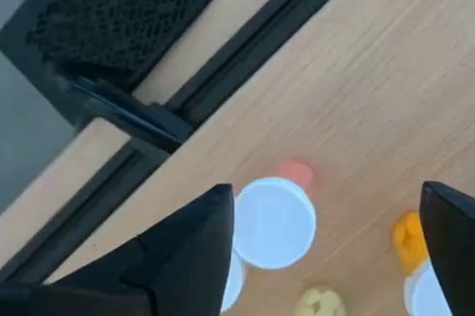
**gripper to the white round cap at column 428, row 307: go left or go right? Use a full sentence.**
From the hand's current position, the white round cap at column 428, row 307 is to the right.

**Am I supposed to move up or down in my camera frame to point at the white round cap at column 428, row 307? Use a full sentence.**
To aim directly at the white round cap at column 428, row 307, the end effector must shift, in its own camera frame, down.

